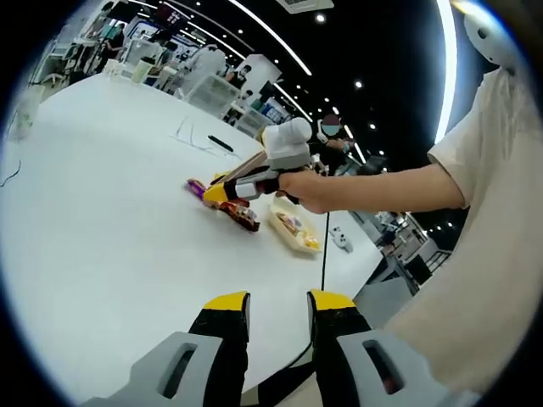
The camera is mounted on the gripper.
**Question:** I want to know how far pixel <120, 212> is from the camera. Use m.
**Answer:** 0.175

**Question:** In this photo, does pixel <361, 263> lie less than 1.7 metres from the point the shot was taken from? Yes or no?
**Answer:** yes

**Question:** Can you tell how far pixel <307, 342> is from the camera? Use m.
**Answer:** 0.231

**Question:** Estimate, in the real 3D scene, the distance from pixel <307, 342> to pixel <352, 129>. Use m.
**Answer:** 5.769

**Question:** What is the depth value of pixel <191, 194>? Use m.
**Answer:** 0.320

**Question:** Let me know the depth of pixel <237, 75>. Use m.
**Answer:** 3.040

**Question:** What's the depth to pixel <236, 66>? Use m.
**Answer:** 4.460

